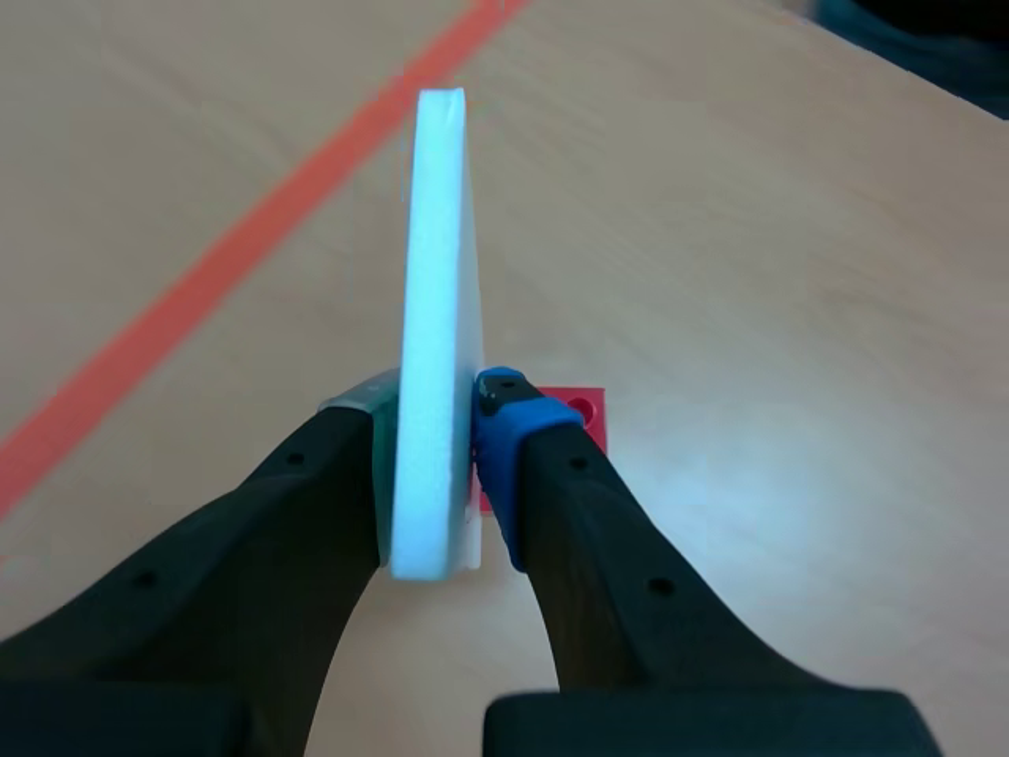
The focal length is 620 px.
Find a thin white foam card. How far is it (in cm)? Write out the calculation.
Pixel: (434, 235)
Endpoints: (434, 580), (441, 91)
Apparent size = sqrt((441 - 434)**2 + (580 - 91)**2) = 489 px
True size ~ 7.8 cm
Distance = focal length * true size / apparent size = 620 * 7.8 / 489 = 9.9 cm
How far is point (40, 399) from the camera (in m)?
0.21
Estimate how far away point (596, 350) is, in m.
0.25
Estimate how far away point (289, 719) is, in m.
0.08
